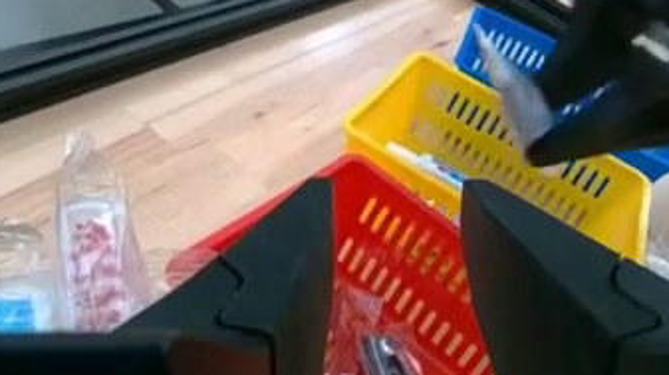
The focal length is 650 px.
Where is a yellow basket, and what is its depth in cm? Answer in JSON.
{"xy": [431, 114], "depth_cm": 40.0}
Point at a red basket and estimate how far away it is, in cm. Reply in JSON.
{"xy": [398, 243], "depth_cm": 28.3}
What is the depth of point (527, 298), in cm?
7.7
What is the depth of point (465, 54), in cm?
44.7
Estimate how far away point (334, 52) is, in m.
0.475
